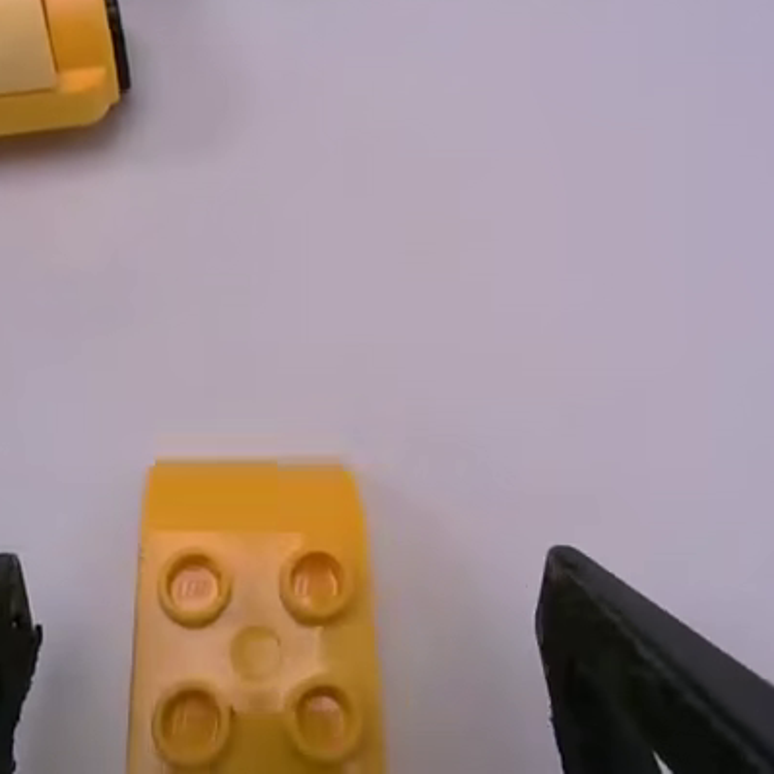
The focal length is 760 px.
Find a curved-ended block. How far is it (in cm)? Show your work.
Location: (255, 621)
Edge pixels: (134, 616), (373, 616)
Apparent size = 373 − 134 = 239 px
True size ≈ 3.1 cm
Depth = focal length × true size ÷ apparent size = 760 × 3.1 ÷ 239 = 9.9 cm
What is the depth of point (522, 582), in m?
0.124
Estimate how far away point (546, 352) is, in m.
0.148
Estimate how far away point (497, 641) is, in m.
0.119
